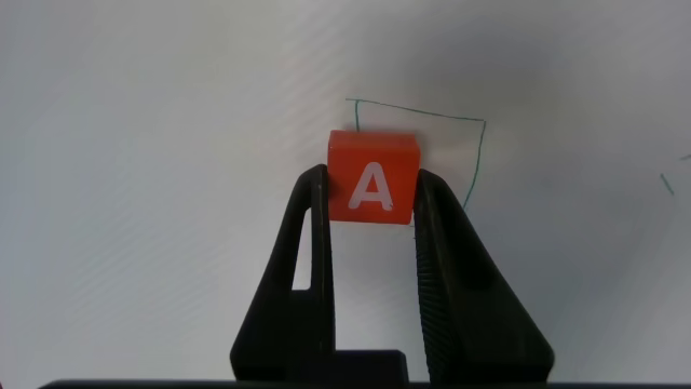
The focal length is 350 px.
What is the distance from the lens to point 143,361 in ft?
0.68

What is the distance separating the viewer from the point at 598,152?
125mm

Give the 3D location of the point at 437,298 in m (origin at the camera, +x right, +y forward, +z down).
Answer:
(0.023, 0.082, 0.025)

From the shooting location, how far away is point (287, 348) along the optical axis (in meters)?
0.07

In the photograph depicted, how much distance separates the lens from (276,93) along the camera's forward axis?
0.436 ft

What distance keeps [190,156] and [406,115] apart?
0.300ft

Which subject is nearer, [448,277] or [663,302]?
[448,277]

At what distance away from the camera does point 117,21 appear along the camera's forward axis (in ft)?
0.43

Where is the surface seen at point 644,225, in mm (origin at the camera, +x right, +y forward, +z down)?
(118, 134, 12)

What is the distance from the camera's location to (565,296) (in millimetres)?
151

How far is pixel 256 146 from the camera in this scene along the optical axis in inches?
5.62

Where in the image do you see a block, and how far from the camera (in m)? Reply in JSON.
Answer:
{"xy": [371, 177], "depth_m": 0.117}

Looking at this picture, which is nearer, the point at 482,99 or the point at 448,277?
the point at 448,277

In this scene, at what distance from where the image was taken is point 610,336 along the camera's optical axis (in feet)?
0.51

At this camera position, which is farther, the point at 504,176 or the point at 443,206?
the point at 504,176

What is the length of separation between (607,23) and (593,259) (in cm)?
9.0

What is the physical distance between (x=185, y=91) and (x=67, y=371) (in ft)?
0.68

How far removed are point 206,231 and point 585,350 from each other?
0.609 feet
